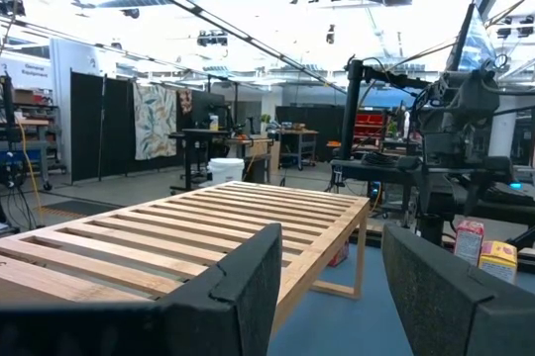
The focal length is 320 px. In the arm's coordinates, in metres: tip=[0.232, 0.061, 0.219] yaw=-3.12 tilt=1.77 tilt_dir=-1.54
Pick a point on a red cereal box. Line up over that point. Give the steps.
Red cereal box: at (470, 235)
Going straight down, the gripper lands: below the picture
Gap right in the picture ≈ 0.193 m
Gap up in the picture ≈ 0.265 m
Picture right, in the arm's axes = (cos(yaw), sin(yaw)) = (cos(-3.12), sin(-3.12)) = (-1.000, -0.022)
Picture up, in the arm's axes = (-sin(yaw), cos(yaw)) = (0.022, -1.000)
Move = gap right * picture right + gap up * picture up = 0.193 * (-1.000, -0.022) + 0.265 * (0.022, -1.000) = (-0.187, -0.269) m
Goal = tip + move = (0.232, 0.061) + (-0.187, -0.269) = (0.045, -0.208) m
Length of the move = sqrt((-0.187)^2 + (-0.269)^2) = 0.328 m
Lined up to begin with (within 0.02 m)? 0.328 >= 0.02, so no
